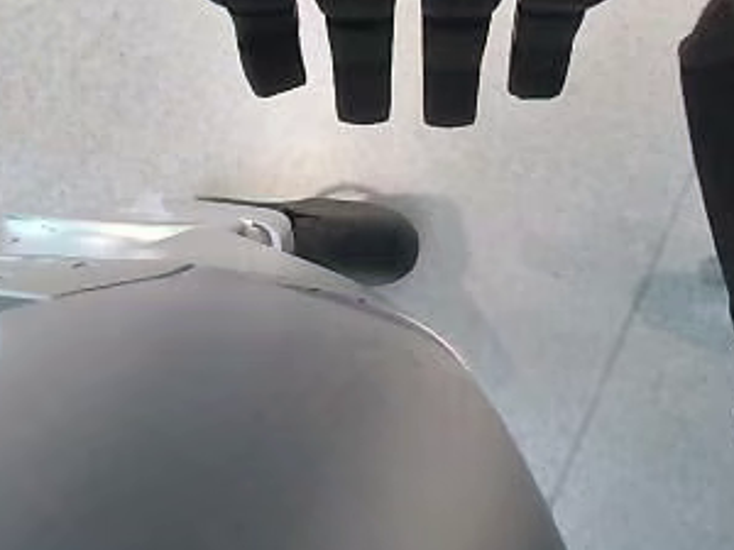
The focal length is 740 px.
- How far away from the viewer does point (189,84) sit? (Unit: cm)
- 58.4 cm
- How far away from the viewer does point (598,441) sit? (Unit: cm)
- 63.9 cm
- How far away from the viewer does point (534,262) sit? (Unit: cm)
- 60.7 cm
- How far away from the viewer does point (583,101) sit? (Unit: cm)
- 57.2 cm
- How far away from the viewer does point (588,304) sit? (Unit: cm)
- 61.0 cm
